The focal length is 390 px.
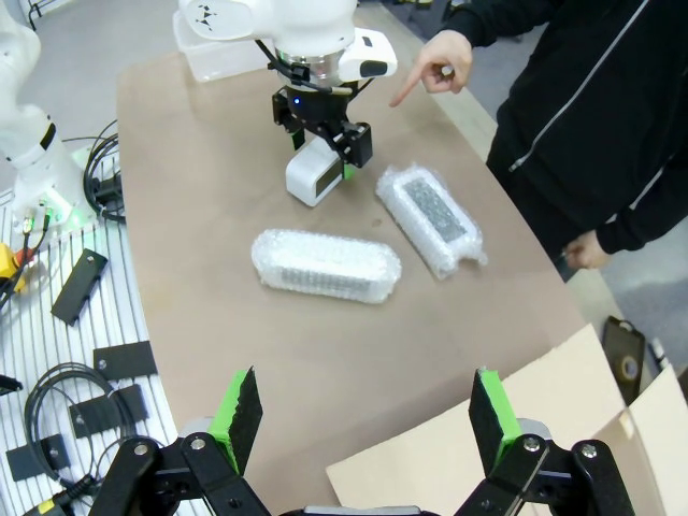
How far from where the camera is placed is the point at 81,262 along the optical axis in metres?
0.634

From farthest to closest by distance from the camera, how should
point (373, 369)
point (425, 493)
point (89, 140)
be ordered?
point (89, 140)
point (373, 369)
point (425, 493)

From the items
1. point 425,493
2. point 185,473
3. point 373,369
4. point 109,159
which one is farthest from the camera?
point 109,159

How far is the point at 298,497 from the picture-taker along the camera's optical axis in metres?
0.400

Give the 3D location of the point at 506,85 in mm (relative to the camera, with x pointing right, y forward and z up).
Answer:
(1039, 2164, 1155)

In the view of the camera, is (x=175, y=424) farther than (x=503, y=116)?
No

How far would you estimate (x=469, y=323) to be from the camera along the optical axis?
20.26 inches

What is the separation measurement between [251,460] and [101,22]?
346.9 cm

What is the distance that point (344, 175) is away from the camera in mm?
559

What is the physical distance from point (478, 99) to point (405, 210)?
1.911 m

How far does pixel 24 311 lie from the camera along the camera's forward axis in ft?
1.957

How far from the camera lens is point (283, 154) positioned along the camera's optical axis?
2.019 ft

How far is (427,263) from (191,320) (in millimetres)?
333

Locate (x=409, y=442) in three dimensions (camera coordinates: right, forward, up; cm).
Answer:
(5.9, 32.7, -15.9)

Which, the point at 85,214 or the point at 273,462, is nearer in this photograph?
the point at 273,462

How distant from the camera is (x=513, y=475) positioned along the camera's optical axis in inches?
3.27

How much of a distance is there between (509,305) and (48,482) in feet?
2.679

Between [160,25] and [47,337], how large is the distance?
261.8cm

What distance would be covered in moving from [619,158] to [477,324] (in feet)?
1.200

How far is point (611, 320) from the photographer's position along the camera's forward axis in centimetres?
144.5

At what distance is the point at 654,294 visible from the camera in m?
1.550

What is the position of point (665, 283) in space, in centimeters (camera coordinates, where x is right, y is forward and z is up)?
(172.5, 158.5, -9.0)

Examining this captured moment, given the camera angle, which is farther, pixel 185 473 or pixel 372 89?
pixel 372 89
